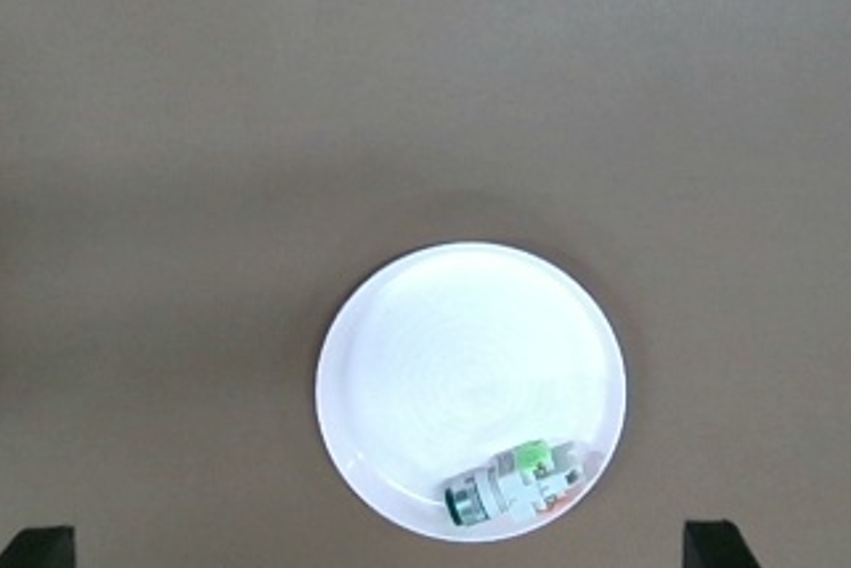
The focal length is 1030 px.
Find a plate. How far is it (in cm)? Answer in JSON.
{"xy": [470, 351], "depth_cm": 61.9}
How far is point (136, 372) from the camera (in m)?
0.63
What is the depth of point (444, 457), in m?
0.63
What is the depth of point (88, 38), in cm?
60.3
